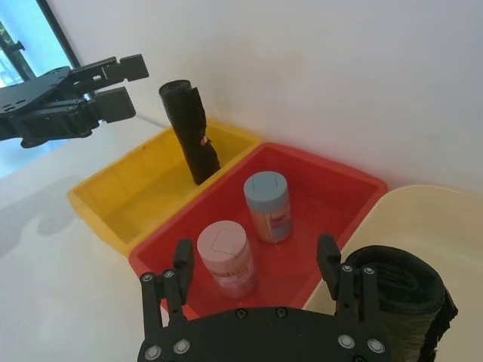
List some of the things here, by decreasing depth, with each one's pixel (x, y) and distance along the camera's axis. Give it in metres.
yellow plastic bin: [125, 201]; 0.487 m
red plastic bin: [327, 196]; 0.391 m
black bag roll: [185, 111]; 0.389 m
blue lidded jar: [266, 192]; 0.328 m
beige plastic bin: [442, 226]; 0.315 m
pink lidded jar: [223, 246]; 0.285 m

